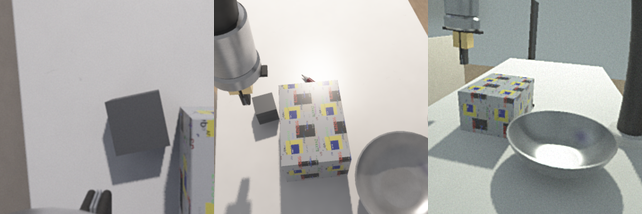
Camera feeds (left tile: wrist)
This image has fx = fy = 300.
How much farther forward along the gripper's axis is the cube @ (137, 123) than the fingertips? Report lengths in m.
0.070
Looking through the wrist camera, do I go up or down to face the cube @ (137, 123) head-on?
up
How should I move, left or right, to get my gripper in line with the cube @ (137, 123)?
right
